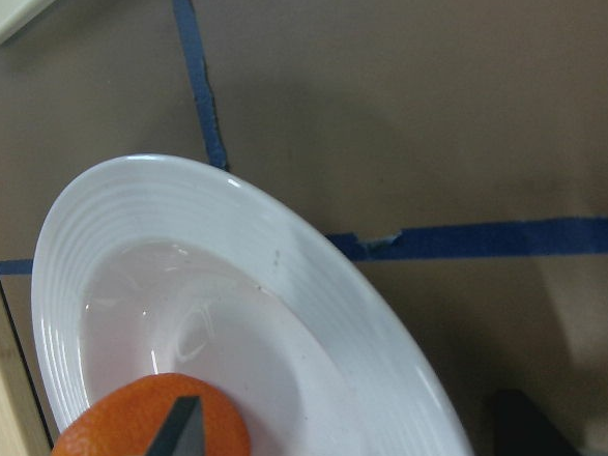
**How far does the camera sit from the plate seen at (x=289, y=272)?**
approximately 0.136 m

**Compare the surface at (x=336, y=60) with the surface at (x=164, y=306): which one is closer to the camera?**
the surface at (x=336, y=60)

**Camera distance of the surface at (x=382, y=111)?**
approximately 0.140 m

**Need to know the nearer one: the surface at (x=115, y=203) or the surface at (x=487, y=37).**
the surface at (x=487, y=37)

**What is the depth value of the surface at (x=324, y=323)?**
approximately 0.134 m

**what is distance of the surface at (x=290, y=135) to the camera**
approximately 0.161 m

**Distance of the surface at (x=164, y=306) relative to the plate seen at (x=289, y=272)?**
approximately 0.095 m

